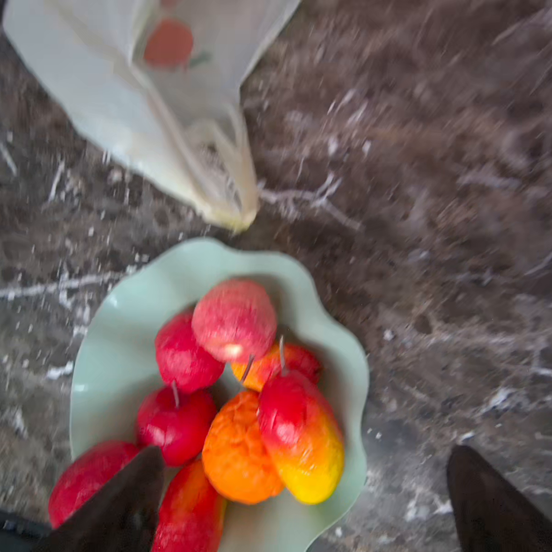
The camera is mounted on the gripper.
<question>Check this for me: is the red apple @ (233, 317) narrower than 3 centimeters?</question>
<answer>No</answer>
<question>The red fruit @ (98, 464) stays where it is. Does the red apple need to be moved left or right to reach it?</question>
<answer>Left</answer>
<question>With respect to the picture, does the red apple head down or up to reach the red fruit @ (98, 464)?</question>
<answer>Down</answer>
